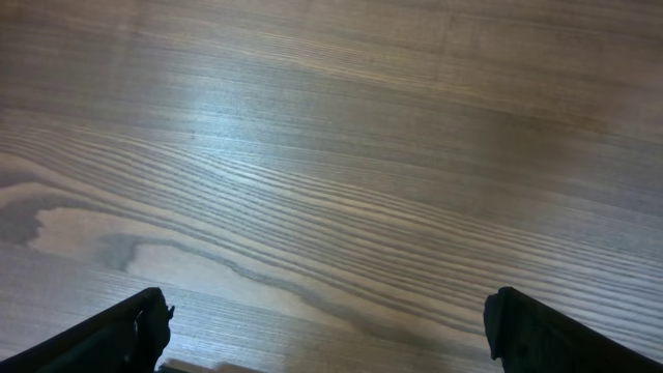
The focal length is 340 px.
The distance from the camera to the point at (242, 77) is 15.6 in.
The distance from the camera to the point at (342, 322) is 14.1 in.
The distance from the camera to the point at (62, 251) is 15.2 in.
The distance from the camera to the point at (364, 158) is 14.8 in.
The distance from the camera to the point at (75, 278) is 15.0 in.
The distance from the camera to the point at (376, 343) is 13.9 in.
